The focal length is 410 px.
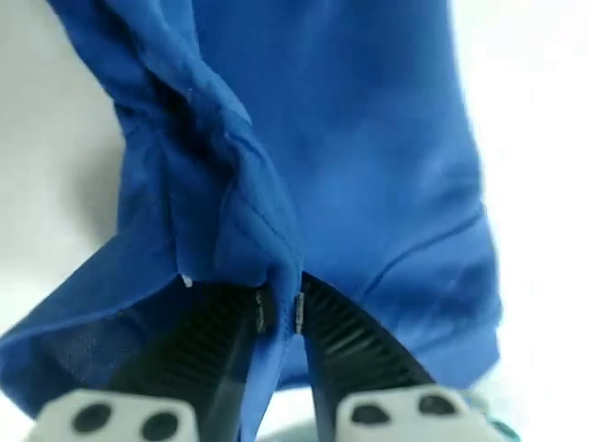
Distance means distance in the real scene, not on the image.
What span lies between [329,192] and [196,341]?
0.08 meters

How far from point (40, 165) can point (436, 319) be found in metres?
0.16

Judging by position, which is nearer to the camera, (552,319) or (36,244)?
(36,244)

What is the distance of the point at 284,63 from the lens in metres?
0.14

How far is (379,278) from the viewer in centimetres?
16.5

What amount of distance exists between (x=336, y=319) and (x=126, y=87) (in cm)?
9.9

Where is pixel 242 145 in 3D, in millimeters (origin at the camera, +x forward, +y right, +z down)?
(124, -18, -23)

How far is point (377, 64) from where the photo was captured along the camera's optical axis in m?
0.14

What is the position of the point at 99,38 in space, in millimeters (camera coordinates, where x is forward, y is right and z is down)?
(128, -63, -56)

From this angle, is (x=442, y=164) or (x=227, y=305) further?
(x=442, y=164)

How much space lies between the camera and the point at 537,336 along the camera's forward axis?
19.6 centimetres

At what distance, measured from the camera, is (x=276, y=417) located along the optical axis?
0.20 meters

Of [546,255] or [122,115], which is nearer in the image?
[122,115]

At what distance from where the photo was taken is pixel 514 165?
16.5cm

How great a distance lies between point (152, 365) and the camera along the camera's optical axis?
3.44 inches

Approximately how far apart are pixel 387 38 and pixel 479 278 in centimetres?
9.9

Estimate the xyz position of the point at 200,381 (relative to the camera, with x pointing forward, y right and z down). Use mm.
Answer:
(84, -21, 32)

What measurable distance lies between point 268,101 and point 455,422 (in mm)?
110

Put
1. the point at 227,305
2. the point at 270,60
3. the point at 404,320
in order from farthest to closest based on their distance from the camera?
1. the point at 404,320
2. the point at 270,60
3. the point at 227,305

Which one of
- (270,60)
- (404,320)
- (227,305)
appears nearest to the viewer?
(227,305)

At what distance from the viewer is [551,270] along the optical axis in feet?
0.60

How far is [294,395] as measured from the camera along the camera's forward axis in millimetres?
196

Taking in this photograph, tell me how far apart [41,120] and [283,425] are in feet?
0.55
